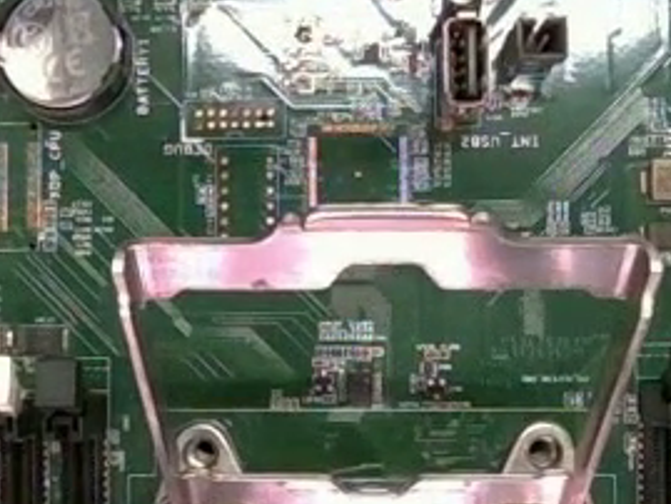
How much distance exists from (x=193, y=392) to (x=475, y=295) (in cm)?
4.9

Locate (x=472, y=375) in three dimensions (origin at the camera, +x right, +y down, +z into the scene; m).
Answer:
(0.022, 0.020, 0.162)

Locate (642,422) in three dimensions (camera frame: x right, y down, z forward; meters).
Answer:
(0.049, 0.028, 0.159)

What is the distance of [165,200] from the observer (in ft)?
0.542

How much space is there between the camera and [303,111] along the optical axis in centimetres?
16.6

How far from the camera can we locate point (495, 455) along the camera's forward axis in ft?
0.528

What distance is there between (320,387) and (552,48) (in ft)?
0.218

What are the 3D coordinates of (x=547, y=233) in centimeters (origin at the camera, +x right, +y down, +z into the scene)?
(3.5, -0.3, 16.5)

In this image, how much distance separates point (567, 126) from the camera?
16.6 centimetres

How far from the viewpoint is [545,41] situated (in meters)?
0.161

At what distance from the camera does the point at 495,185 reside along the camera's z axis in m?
0.165

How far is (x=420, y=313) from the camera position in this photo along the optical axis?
0.536 ft

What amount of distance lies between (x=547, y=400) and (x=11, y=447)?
0.288ft

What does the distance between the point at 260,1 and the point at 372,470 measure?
0.080 m

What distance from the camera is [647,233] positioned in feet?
0.536

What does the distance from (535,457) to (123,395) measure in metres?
0.069

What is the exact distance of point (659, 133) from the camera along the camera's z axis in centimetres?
16.6

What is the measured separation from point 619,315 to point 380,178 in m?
0.045
